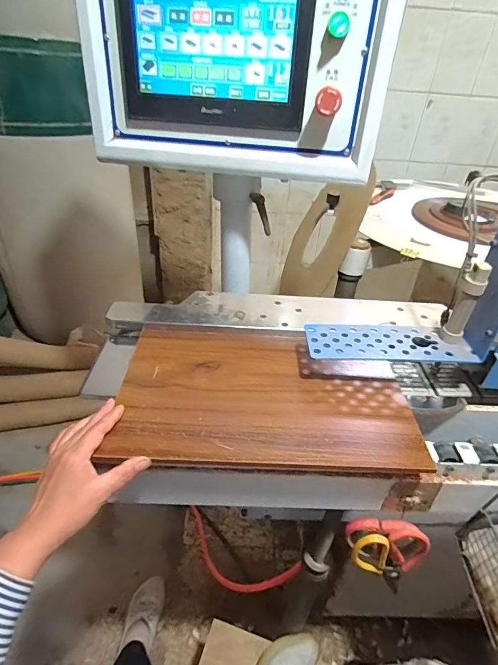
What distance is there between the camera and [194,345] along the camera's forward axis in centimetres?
58.9

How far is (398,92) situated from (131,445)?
2.178 m

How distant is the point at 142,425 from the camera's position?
462 mm

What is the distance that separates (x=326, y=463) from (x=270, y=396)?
0.376 ft

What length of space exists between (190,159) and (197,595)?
1.213 metres

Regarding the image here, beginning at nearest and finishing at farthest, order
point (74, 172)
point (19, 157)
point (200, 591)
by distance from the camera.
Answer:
point (200, 591), point (19, 157), point (74, 172)

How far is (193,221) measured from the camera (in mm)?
1939

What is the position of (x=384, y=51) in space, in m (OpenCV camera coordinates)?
(0.177, -0.366, 0.505)

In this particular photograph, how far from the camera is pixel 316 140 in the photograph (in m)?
0.582

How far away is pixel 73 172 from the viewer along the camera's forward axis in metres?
1.507

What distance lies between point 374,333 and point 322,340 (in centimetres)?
8.0

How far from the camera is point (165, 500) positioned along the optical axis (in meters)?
0.504

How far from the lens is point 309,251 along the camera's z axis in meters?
1.329

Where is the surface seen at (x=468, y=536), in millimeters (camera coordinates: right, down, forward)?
(298, 277, 525)

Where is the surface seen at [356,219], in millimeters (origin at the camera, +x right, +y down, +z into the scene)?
(290, -303, 1044)

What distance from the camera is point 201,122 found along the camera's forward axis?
0.587 metres

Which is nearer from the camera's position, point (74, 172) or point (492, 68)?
point (74, 172)

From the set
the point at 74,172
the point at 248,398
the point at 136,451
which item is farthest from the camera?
the point at 74,172

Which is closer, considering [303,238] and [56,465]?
[56,465]

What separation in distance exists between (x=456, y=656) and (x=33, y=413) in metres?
1.734

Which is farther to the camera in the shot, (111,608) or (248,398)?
(111,608)

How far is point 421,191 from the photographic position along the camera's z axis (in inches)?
54.44

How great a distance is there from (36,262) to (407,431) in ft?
5.582
